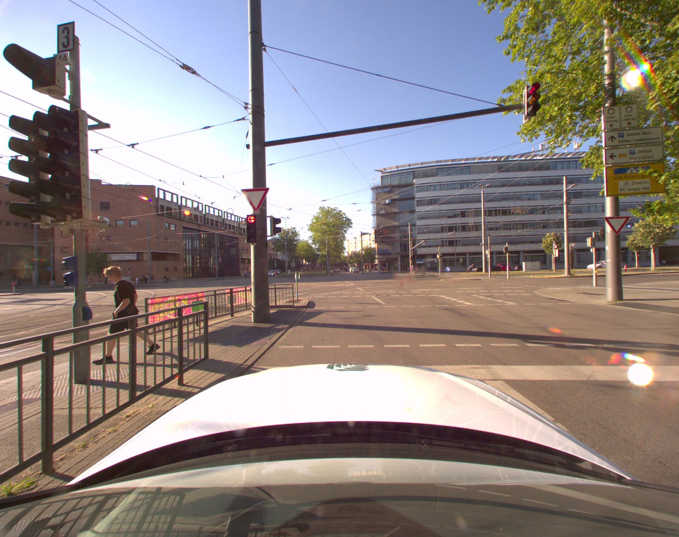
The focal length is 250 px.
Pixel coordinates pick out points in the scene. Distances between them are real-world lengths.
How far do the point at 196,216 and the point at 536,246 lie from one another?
3293 inches

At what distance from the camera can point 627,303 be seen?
378 inches

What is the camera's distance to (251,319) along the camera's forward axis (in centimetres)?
795

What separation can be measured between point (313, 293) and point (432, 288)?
8.35 metres

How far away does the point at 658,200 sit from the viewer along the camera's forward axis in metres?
10.2

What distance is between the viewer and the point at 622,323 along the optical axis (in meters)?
6.64

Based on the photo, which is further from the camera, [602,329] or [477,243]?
[477,243]

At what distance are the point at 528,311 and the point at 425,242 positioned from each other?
53141 millimetres

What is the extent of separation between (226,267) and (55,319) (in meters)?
66.5

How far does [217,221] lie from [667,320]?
82.8 metres

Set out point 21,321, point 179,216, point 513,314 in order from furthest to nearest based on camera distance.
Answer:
point 179,216 → point 21,321 → point 513,314

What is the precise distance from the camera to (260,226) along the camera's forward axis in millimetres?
7534

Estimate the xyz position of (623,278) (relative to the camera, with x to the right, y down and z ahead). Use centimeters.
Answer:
(2350, 94, 2134)

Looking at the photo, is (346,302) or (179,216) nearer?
(346,302)

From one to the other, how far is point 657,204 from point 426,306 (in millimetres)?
9277

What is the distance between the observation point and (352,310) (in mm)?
9263

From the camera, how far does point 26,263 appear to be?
5191cm

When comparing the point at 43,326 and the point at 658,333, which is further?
the point at 43,326

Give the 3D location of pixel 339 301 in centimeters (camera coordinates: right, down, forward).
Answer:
(-23, 159, 1173)

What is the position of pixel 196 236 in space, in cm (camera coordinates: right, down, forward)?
(-3723, -755, 6401)

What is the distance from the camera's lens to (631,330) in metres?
5.99

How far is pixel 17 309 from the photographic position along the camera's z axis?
43.6 ft

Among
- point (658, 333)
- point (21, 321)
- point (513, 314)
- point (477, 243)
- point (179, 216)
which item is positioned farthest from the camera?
point (179, 216)
